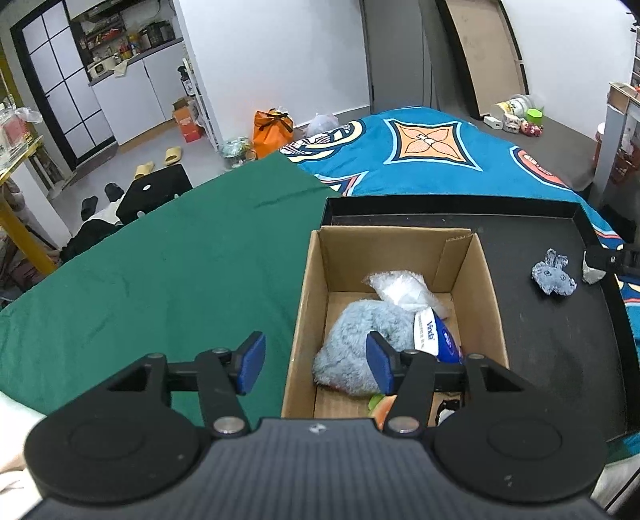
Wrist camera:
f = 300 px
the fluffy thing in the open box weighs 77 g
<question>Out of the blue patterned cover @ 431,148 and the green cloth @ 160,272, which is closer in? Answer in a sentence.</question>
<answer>In the depth comparison of the blue patterned cover @ 431,148 and the green cloth @ 160,272, the closer one is the green cloth.</answer>
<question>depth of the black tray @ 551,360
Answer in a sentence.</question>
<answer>Along the camera's viewing axis, the black tray @ 551,360 is 24.5 cm out.</answer>
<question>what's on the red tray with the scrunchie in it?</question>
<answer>the tray is actually black, not red, and it has a grey-blue scrunchie-like thing on it.</answer>
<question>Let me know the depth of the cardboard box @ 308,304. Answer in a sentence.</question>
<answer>In camera coordinates, the cardboard box @ 308,304 has a depth of 23.8 cm.</answer>
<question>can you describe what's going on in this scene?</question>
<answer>a robot gripper is hovering over an open box with a few soft and packaged items inside, next to a shallow tray. they sit on green and patterned blue fabric in a lived-in room. a kitchen area with white cabinets and a paneled glass door is in the background.</answer>
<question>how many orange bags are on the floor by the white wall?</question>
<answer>there's one orange bag there.</answer>
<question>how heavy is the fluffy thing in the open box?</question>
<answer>77 g</answer>
